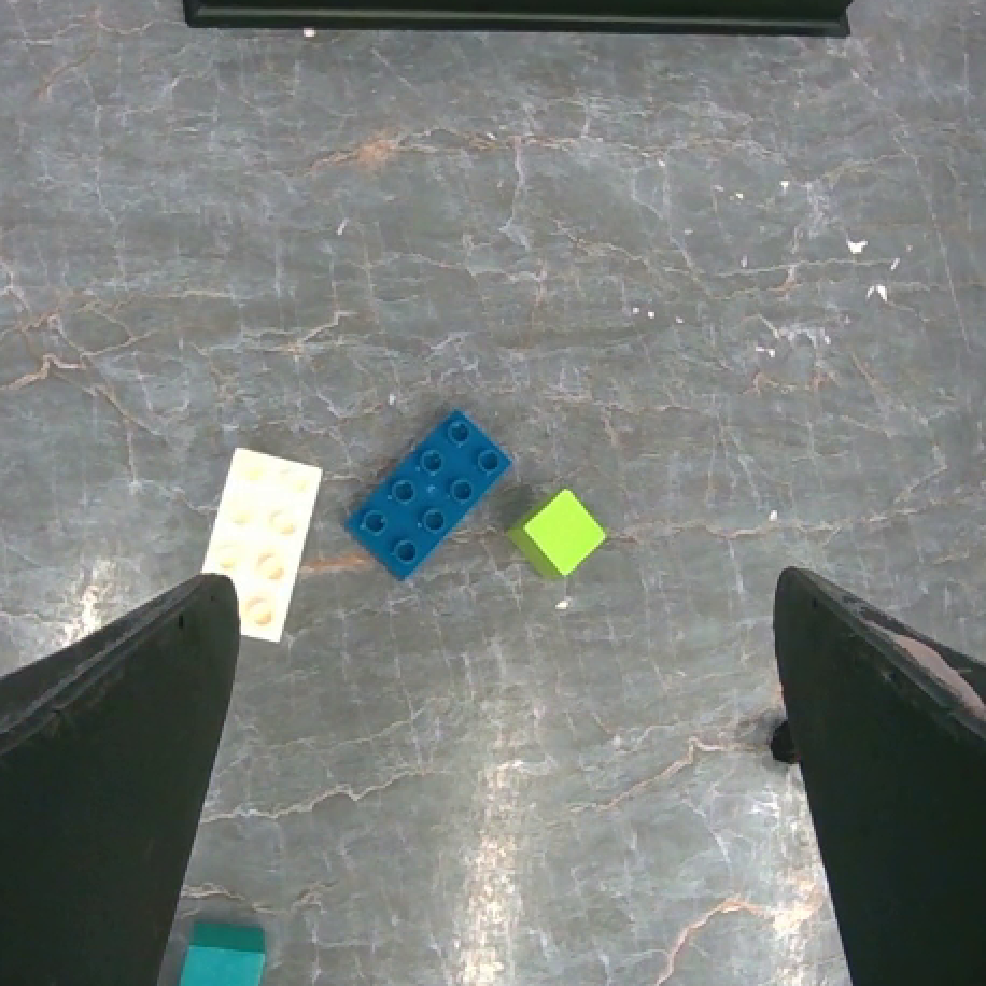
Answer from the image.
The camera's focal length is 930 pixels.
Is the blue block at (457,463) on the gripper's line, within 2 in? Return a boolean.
false
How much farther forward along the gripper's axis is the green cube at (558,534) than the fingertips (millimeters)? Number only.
128
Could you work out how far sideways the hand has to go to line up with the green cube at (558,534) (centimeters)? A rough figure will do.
right: 2
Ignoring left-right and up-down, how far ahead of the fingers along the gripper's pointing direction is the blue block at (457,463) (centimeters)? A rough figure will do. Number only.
15
